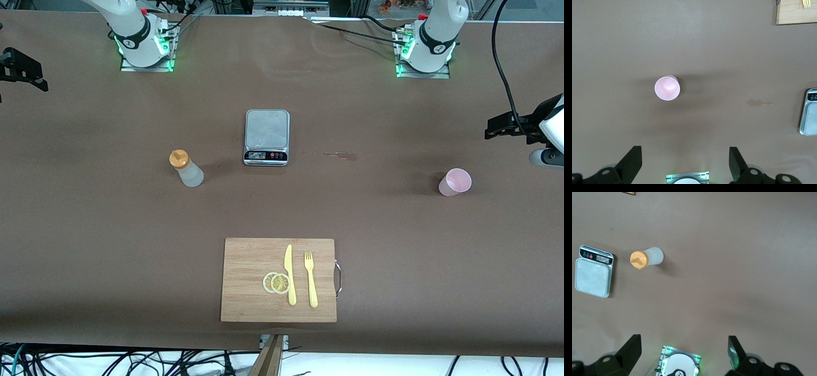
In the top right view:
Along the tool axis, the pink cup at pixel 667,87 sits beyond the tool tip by 37.4 cm.
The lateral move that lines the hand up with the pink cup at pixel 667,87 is 9.1 cm to the left.
